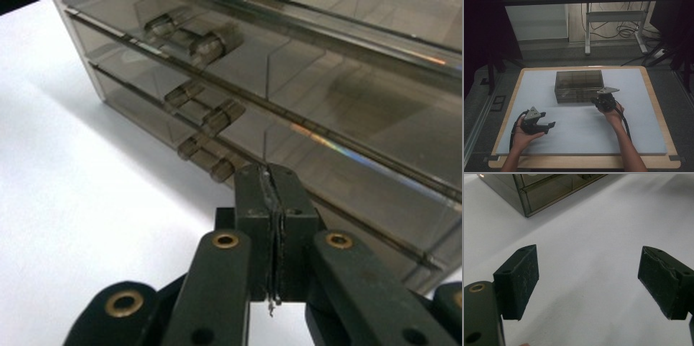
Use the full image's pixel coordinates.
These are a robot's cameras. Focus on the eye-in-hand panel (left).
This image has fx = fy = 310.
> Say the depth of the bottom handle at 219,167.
I'd estimate 0.164 metres.
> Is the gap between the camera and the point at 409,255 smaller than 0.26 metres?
yep
